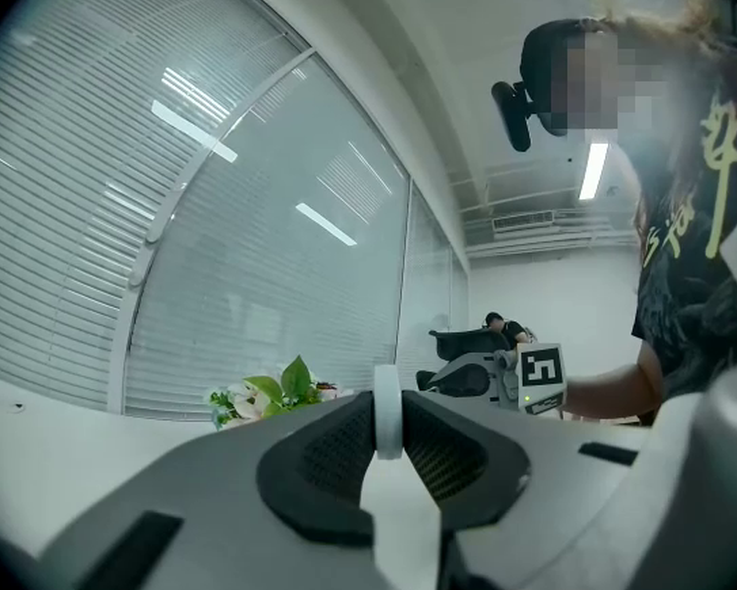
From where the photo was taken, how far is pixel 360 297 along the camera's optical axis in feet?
2.97

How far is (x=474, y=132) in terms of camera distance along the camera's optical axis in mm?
1733

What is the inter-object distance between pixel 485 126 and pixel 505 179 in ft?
2.80

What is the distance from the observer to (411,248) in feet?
4.49

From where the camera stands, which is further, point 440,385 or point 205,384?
point 205,384

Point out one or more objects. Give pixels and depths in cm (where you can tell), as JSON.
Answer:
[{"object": "white table", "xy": [69, 433]}, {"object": "white tape measure", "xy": [387, 392], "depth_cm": 10.0}]

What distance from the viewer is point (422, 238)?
5.136ft

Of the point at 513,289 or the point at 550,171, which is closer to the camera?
the point at 550,171

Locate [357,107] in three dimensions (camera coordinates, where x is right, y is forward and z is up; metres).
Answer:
(-0.082, 0.957, 1.116)

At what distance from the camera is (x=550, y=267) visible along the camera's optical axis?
245.5cm

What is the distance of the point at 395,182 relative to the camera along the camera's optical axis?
1.26m

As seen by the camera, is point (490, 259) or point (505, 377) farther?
point (490, 259)

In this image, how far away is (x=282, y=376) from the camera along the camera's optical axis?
0.987 feet

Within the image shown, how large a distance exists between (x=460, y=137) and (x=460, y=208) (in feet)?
3.86

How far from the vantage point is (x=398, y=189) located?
1291mm

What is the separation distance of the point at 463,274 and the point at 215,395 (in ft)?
9.88

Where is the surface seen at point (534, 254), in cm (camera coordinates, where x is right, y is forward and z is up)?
(263.9, 265.7, 64.1)

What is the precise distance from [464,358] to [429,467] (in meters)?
0.26
